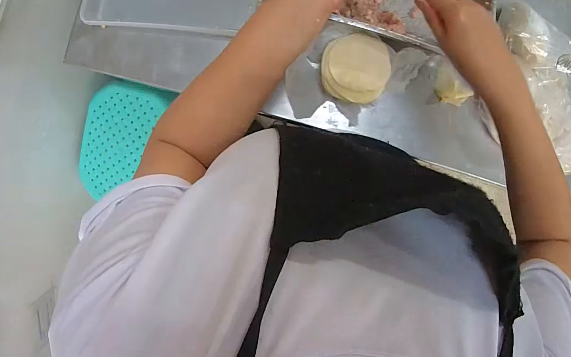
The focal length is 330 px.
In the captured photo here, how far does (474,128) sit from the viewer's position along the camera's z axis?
50.2cm

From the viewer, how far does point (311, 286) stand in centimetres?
18.6

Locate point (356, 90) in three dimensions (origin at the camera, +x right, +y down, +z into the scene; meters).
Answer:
(0.095, -0.116, 0.426)

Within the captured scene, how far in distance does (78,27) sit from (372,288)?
1.977ft

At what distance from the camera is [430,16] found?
291mm

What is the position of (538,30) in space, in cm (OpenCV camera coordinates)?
(40.6, -22.4, 37.6)

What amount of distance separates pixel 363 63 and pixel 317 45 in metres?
0.072

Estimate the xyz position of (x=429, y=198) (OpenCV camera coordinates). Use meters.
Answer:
(0.113, 0.017, 0.244)

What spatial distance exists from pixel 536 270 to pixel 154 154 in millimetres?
395

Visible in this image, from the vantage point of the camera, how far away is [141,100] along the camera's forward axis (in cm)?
72.9

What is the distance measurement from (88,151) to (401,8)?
0.789 meters

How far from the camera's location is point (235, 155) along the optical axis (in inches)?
9.63

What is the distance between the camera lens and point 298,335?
166 millimetres

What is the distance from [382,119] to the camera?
1.599 ft

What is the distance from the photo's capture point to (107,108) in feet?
2.417

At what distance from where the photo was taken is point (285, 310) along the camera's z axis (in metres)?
0.174
